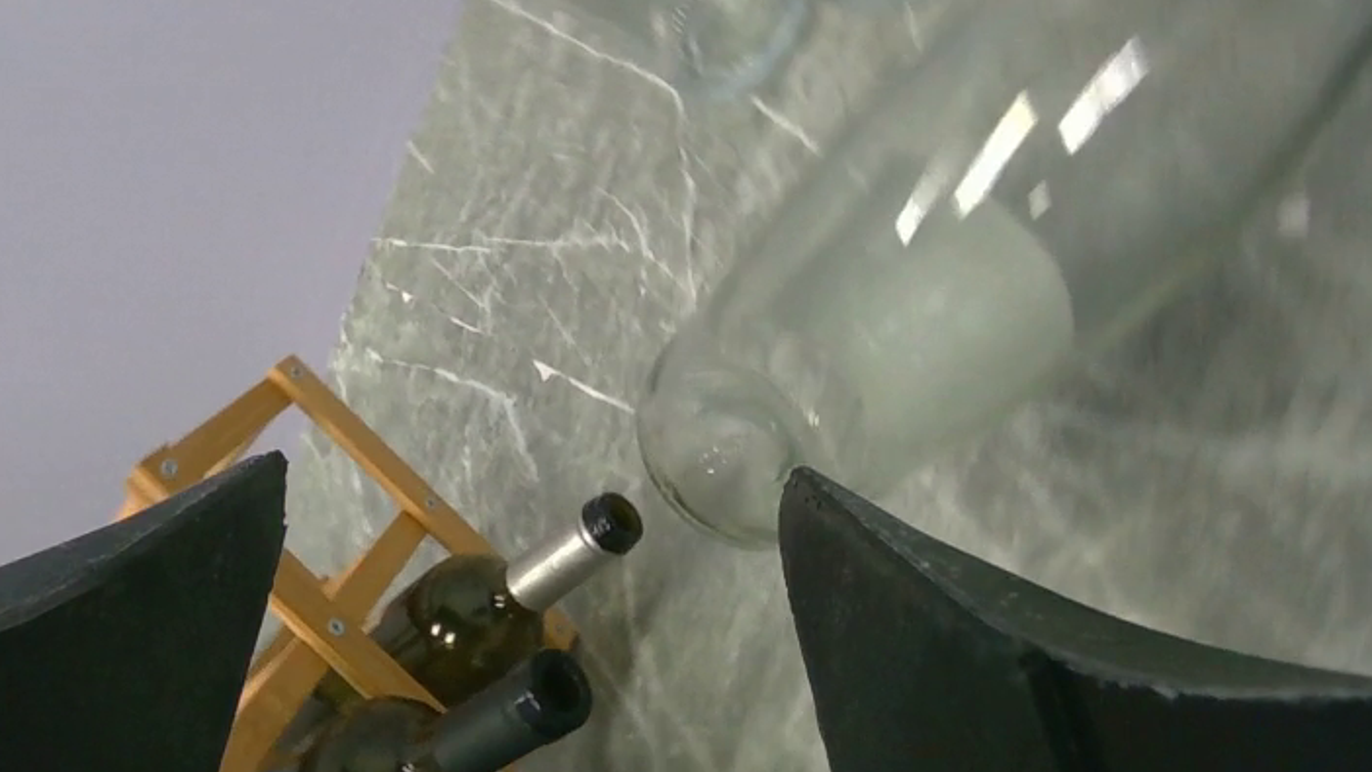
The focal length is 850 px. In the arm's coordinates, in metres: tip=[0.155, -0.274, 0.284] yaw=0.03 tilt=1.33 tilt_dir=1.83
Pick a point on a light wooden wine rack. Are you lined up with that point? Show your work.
Light wooden wine rack: pixel (323, 606)
Going straight down, the gripper lands at: (1011, 589)
Offset right in the picture ≈ -0.252 m
Offset up in the picture ≈ -0.004 m
Picture right, in the arm's axes = (cos(yaw), sin(yaw)) = (cos(0.03), sin(0.03)) = (1.000, 0.030)
Picture up, in the arm's axes = (-sin(yaw), cos(yaw)) = (-0.030, 1.000)
Move = offset right × picture right + offset up × picture up = -0.252 × (1.000, 0.030) + (-0.004) × (-0.030, 1.000) = (-0.252, -0.012) m
Target = tip + move = (0.155, -0.274) + (-0.252, -0.012) = (-0.097, -0.286) m
Distance to move = √((-0.252)² + (-0.012)²) = 0.252 m
Lined up (within 0.02 m)? 0.252 ≥ 0.02, so no
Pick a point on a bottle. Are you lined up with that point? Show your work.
Bottle: pixel (399, 759)
Going straight down, the gripper lands at: (1011, 589)
Offset right in the picture ≈ -0.182 m
Offset up in the picture ≈ -0.065 m
Picture right, in the arm's axes = (cos(yaw), sin(yaw)) = (cos(0.03), sin(0.03)) = (1.000, 0.030)
Picture up, in the arm's axes = (-sin(yaw), cos(yaw)) = (-0.030, 1.000)
Move = offset right × picture right + offset up × picture up = -0.182 × (1.000, 0.030) + (-0.065) × (-0.030, 1.000) = (-0.180, -0.070) m
Target = tip + move = (0.155, -0.274) + (-0.180, -0.070) = (-0.025, -0.344) m
Distance to move = √((-0.180)² + (-0.070)²) = 0.193 m
Lined up (within 0.02 m)? 0.193 ≥ 0.02, so no
